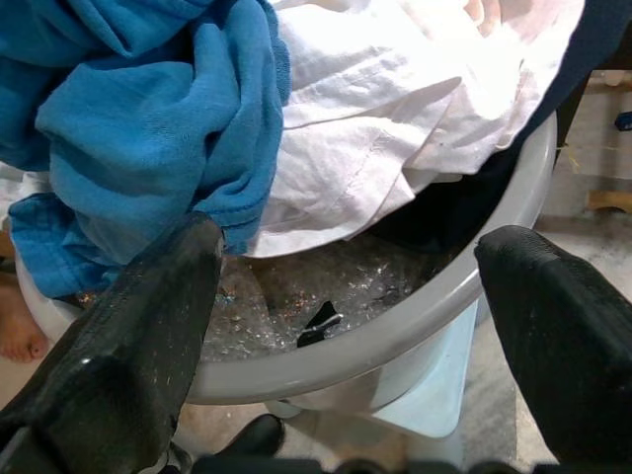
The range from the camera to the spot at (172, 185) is 4.8 inches.
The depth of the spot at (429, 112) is 6.3 inches.
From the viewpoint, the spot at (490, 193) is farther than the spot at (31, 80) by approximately 1.9 inches.
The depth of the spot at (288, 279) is 8.5 inches.
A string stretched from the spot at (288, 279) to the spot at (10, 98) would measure 5.5 inches.
